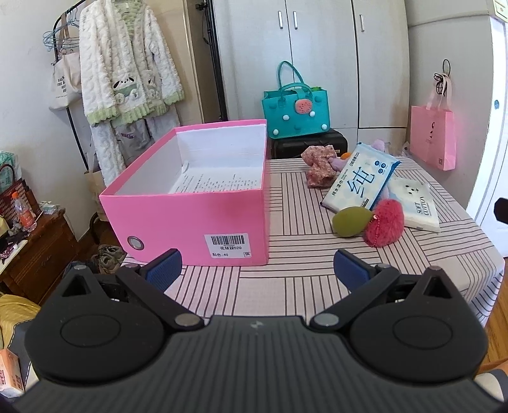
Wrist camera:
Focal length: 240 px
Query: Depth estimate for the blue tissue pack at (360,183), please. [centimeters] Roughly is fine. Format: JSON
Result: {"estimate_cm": 34}
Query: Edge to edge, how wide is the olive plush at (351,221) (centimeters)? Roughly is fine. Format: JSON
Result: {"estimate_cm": 5}
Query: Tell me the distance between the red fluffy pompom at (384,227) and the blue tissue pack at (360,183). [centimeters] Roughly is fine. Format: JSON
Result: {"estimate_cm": 9}
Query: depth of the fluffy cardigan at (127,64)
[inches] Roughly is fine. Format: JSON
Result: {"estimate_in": 31}
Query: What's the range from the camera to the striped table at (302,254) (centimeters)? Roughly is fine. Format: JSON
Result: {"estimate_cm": 29}
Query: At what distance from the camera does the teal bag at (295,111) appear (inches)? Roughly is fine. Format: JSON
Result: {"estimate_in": 39}
